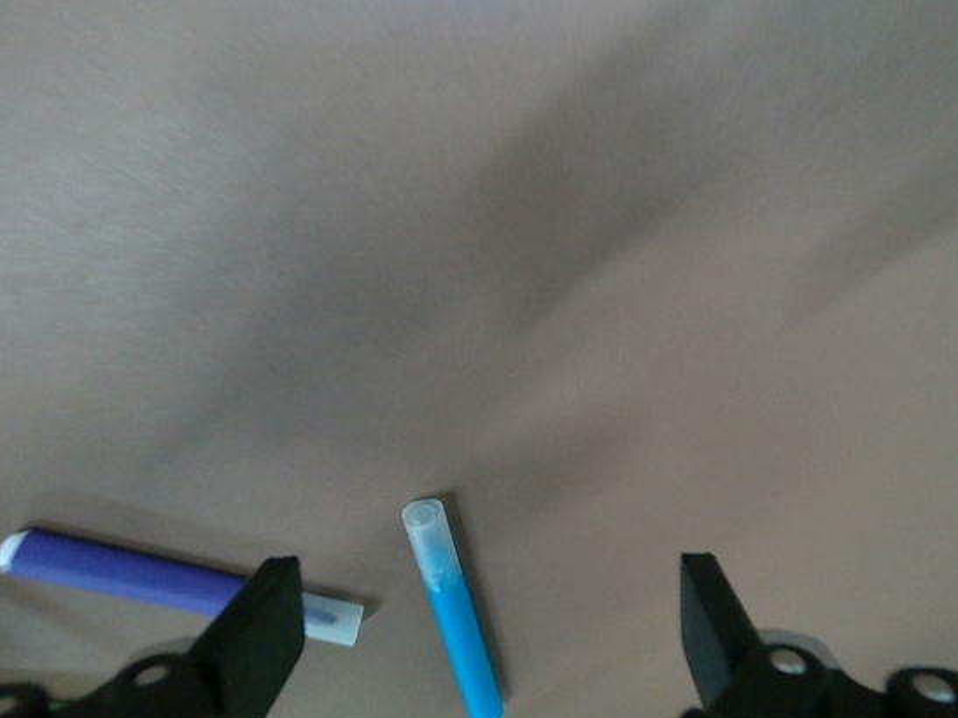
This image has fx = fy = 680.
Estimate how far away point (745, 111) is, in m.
0.19
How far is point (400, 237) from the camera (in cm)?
20.4
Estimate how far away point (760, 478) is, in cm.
25.7
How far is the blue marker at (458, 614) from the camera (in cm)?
26.3
